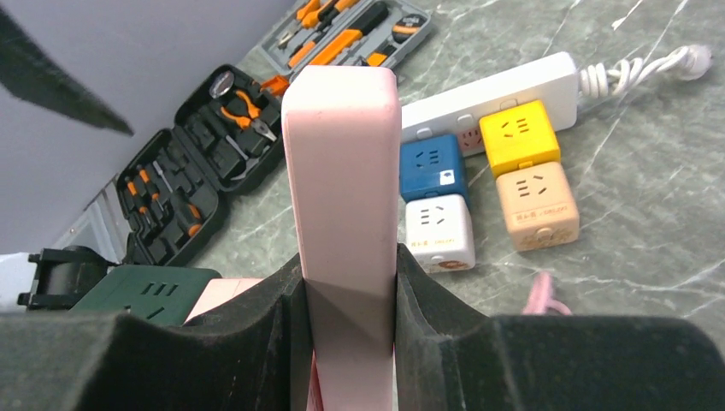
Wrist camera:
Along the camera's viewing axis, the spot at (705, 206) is 12.2 inches out.
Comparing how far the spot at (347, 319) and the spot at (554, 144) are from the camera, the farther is the spot at (554, 144).
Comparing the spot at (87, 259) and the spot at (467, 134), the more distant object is the spot at (87, 259).
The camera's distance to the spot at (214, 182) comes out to 20.9 inches.
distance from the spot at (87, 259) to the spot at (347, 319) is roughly 18.3 inches
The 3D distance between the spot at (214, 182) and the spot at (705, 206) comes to 21.8 inches.
